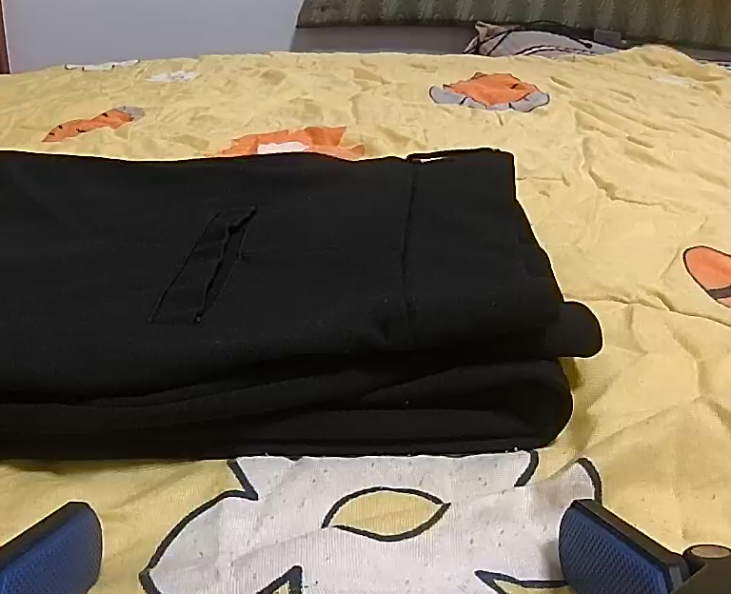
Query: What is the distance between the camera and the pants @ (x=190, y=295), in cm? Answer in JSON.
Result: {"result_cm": 21.1}
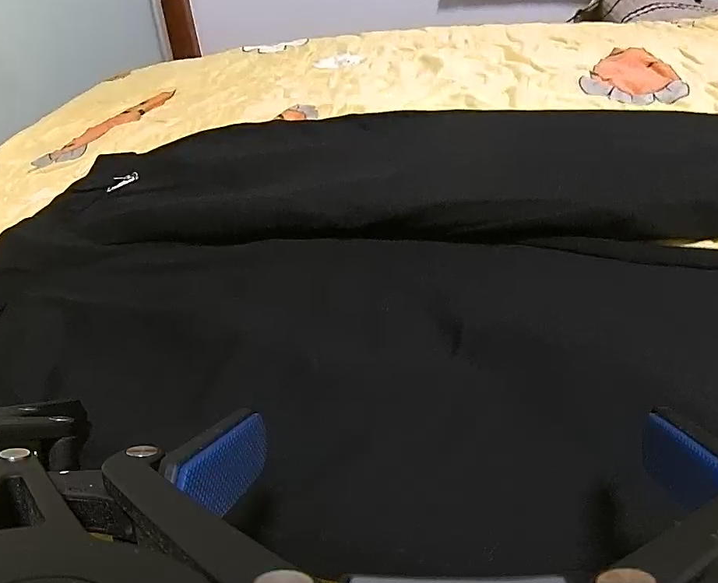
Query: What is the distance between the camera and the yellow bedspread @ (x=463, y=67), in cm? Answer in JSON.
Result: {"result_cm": 48.9}
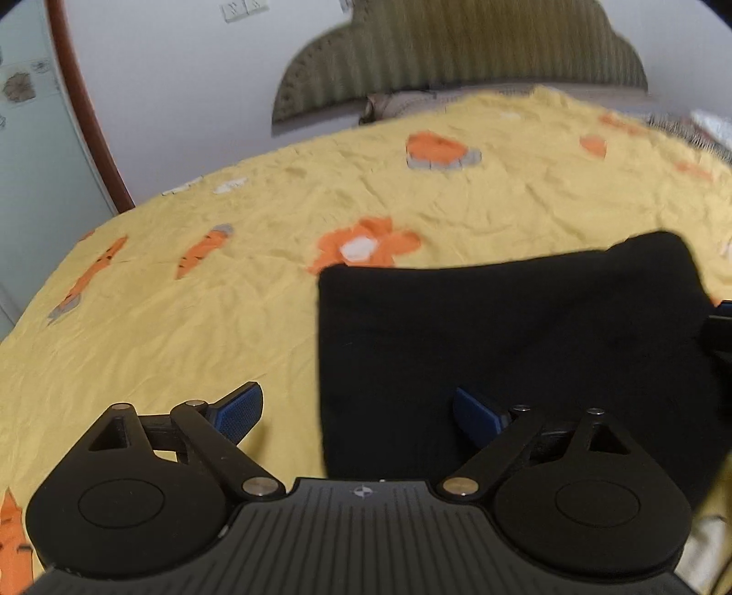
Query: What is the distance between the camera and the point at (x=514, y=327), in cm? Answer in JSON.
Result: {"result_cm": 17.7}
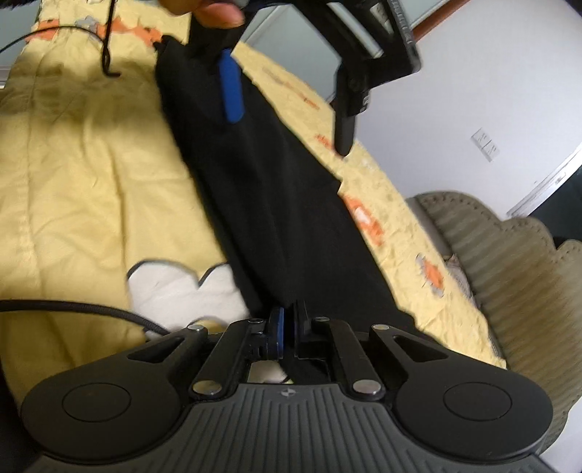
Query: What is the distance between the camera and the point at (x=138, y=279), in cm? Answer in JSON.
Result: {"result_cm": 11.0}
